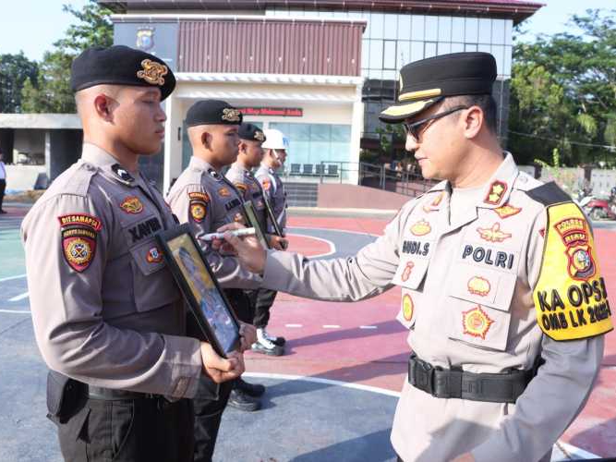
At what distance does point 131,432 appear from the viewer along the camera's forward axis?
77.7 inches

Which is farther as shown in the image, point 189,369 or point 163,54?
point 163,54

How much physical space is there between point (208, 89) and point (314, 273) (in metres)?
26.1

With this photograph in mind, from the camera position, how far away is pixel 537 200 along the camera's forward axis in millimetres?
1871

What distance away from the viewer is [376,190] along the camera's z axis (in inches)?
972

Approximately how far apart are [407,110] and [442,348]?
2.81ft

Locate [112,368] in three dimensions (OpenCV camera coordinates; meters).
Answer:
(-0.61, 0.43, 1.75)

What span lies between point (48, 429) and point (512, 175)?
3342 millimetres

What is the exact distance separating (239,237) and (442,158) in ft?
3.26

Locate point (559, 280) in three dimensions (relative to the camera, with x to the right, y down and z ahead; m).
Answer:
(0.75, 0.15, 1.69)

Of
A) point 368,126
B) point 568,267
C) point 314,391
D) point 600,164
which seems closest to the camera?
point 568,267

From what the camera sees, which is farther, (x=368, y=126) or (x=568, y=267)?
(x=368, y=126)

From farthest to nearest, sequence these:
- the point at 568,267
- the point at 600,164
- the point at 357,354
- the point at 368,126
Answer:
the point at 600,164 > the point at 368,126 > the point at 357,354 > the point at 568,267

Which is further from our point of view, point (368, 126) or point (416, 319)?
point (368, 126)

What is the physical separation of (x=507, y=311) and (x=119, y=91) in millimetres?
1504

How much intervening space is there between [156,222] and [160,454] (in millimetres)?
855

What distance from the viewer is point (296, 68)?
26793 millimetres

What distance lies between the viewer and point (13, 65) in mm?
79379

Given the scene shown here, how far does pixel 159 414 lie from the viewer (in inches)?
81.3

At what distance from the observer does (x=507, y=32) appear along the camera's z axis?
31.0 meters

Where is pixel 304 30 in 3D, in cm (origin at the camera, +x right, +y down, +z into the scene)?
(-18, -945, 2662)

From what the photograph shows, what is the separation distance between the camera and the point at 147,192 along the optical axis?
6.93 ft

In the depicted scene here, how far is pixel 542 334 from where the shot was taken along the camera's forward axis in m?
1.84
